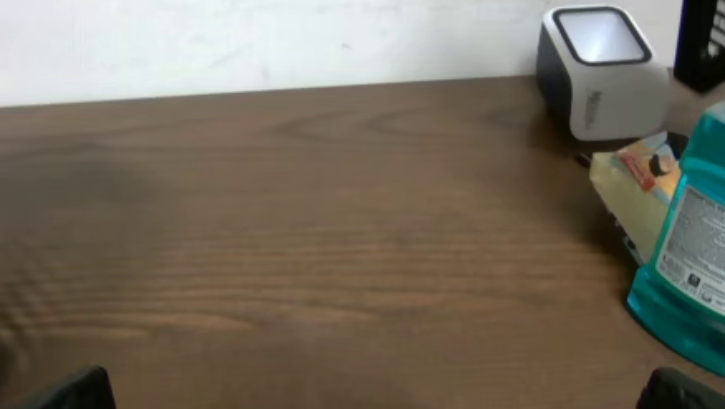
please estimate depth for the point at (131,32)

0.558 m

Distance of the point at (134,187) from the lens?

0.444 m

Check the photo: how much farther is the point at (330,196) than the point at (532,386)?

0.150 m

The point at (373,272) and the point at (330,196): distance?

0.096 m

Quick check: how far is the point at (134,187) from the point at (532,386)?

0.340 m

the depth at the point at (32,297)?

0.342 m

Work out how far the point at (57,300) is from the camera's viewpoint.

0.339 m

